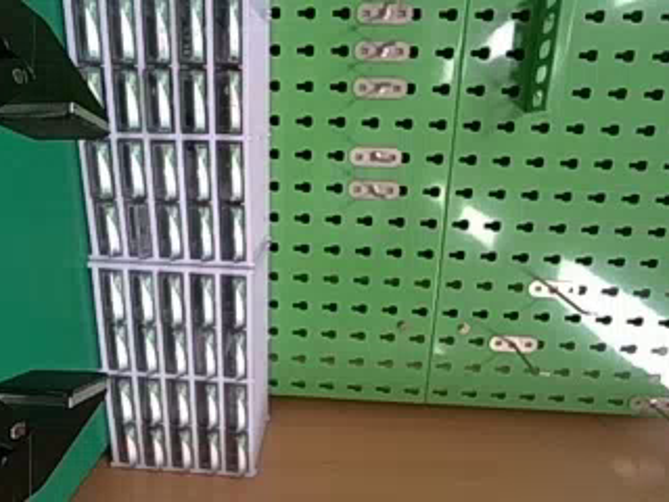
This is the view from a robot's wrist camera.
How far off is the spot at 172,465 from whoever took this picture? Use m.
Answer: 0.657 metres.
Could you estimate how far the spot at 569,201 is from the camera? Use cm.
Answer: 70.1 centimetres.
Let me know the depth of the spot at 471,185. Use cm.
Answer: 69.8 centimetres.
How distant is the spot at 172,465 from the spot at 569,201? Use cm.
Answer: 71.7 centimetres.
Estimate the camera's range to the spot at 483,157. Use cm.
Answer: 68.8 centimetres.
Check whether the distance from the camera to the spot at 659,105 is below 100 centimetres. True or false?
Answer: True.
